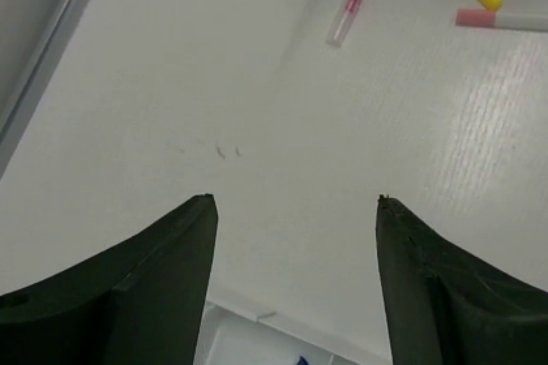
Q1. A point further along the ray from the pink-tipped white pen at pixel (x=475, y=17) past the red pen at pixel (x=351, y=4) lies on which side of the red pen at pixel (x=351, y=4), left or right?
A1. left

Q2. If this photo were mirrored left-to-right, would the pink-tipped white pen at pixel (x=475, y=17) then appear to the right of the red pen at pixel (x=351, y=4)?
A2. no

